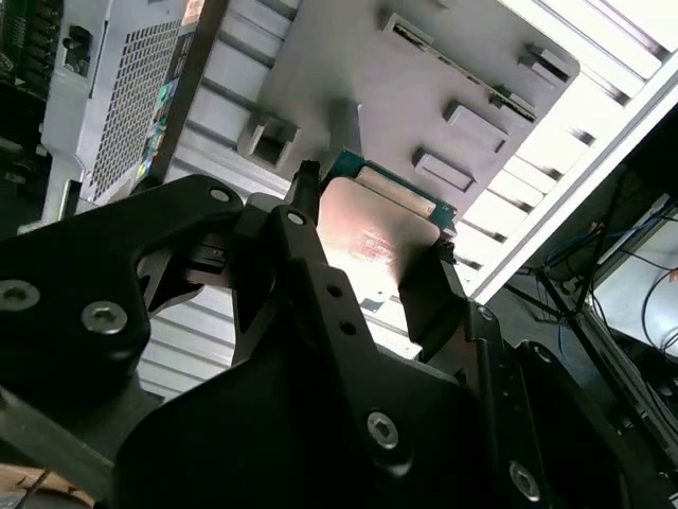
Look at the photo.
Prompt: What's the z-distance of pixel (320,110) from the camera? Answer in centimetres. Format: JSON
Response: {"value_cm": 35.6}

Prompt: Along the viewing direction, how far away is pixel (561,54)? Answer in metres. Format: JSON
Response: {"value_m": 0.321}

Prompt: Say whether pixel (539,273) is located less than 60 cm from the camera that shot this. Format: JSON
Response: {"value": false}

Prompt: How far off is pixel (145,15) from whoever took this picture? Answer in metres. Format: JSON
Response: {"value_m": 0.210}

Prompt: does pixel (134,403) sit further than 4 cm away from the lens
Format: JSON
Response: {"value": true}

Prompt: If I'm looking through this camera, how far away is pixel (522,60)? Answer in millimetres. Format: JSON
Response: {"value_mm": 329}

